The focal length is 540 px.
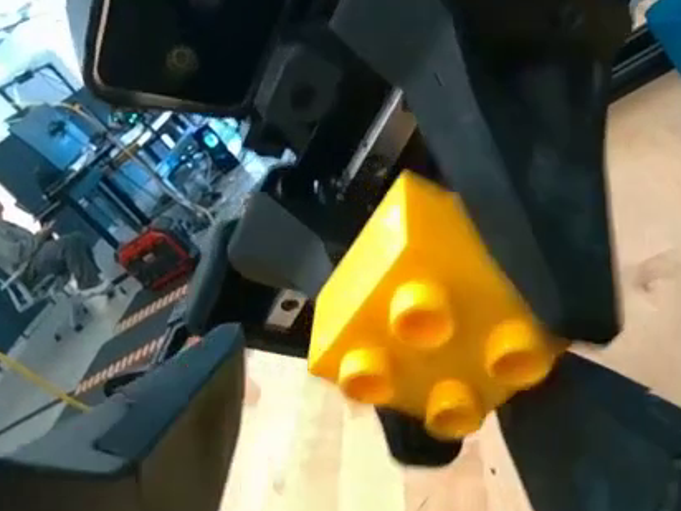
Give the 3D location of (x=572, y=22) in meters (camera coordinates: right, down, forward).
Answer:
(0.047, -0.047, 0.108)

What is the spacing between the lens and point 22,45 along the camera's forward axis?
426.3 cm

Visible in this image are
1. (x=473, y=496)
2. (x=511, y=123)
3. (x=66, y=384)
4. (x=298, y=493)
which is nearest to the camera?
(x=511, y=123)

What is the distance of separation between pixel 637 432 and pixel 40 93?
509.5cm

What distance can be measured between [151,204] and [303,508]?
4334 mm

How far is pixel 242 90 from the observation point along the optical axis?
14.9 cm

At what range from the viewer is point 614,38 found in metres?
0.11

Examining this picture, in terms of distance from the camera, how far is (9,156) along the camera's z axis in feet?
12.56

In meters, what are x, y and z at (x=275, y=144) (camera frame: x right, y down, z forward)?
(-0.019, -0.031, 0.151)

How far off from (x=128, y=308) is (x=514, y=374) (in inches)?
170.50

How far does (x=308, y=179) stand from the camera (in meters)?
0.15

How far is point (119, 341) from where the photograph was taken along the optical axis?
3.59 m

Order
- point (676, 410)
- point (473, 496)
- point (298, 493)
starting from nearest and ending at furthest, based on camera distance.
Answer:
point (676, 410)
point (473, 496)
point (298, 493)

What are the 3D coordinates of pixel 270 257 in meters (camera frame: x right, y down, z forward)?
(-0.018, 0.000, 0.138)

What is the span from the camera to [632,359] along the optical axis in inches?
10.96

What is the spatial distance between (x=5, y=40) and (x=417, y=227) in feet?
17.10

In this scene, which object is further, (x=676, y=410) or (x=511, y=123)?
(x=511, y=123)

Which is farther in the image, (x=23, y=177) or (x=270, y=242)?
(x=23, y=177)

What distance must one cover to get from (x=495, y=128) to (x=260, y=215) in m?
0.07

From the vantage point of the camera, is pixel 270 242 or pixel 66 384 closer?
pixel 270 242

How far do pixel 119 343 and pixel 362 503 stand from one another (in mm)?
3607

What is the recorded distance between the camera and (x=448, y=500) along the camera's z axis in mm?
282

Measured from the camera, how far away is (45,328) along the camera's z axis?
506.4 cm
